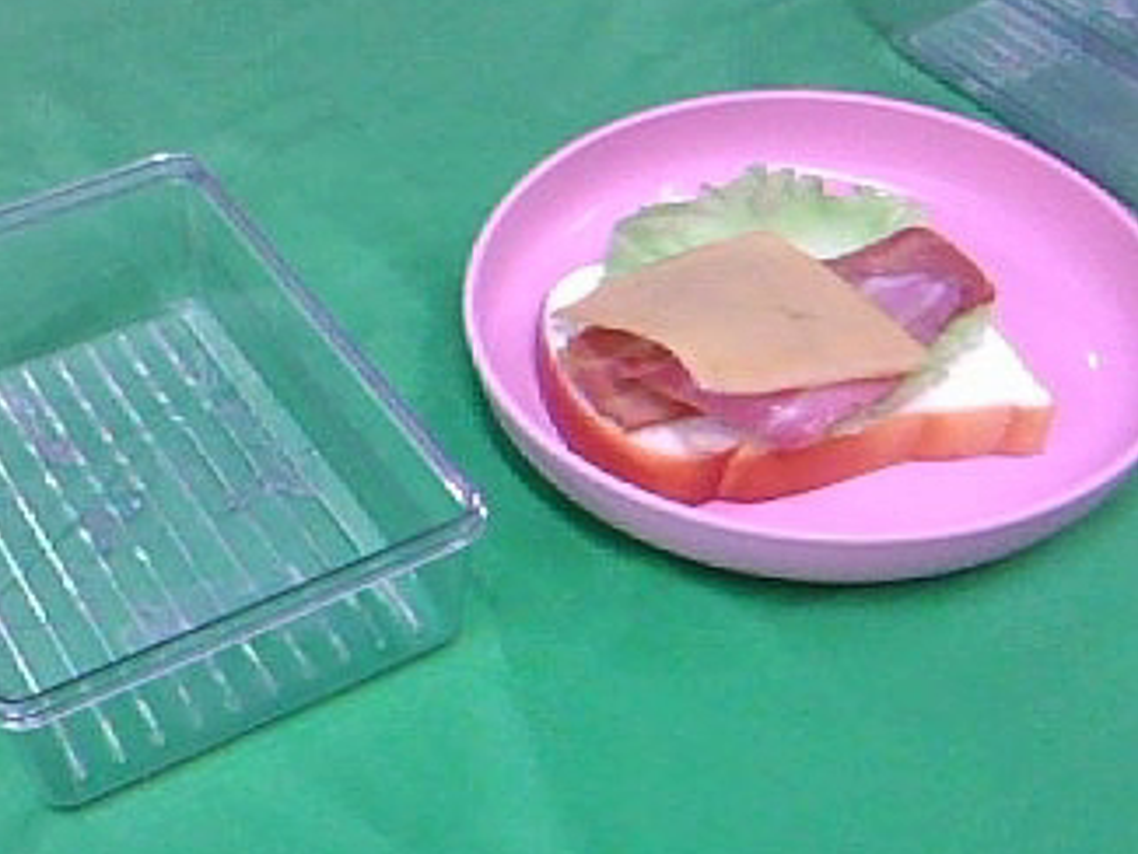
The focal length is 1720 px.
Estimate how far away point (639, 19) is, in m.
0.68
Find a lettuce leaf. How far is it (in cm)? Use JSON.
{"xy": [786, 201], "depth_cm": 54.8}
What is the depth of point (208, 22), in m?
0.69
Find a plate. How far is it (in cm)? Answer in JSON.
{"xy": [1097, 316], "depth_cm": 52.9}
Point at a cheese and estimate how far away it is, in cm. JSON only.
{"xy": [747, 313], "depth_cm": 50.7}
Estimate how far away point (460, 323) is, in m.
0.56
